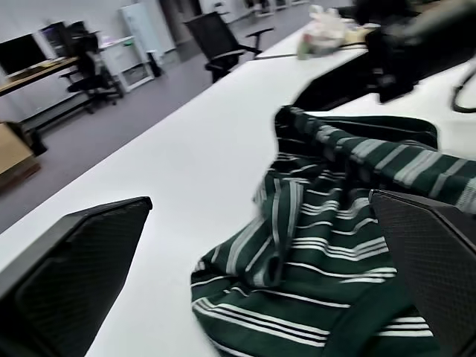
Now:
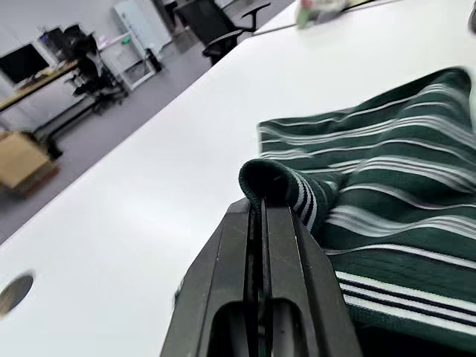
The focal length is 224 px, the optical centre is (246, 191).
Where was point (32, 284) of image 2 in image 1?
hidden
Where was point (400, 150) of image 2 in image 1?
moved
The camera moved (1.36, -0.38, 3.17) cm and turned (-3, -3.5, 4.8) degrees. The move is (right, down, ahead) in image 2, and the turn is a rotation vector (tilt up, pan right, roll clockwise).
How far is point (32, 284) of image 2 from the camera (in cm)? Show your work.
Match in image 1: hidden, so can't triangulate
Depth by eye ≈ 25.8 cm
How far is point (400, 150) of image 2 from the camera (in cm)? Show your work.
Match in image 1: it moved, so can't triangulate
Depth by eye ≈ 13.9 cm
